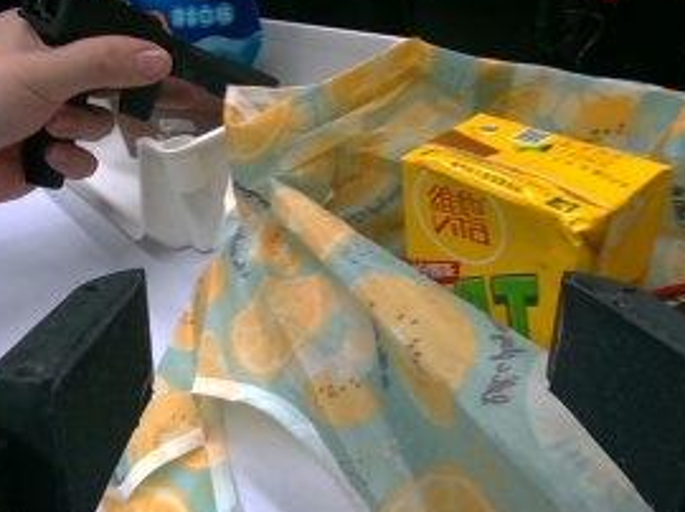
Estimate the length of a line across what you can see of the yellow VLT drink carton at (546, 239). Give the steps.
Actual span ≈ 7.4 cm
Endpoints: (403, 200), (648, 267)
Apparent span = √((648 - 403)² + (267 - 200)²) = 254 px
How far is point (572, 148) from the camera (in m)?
0.161
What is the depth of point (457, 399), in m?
0.128
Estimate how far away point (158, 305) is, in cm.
30.9
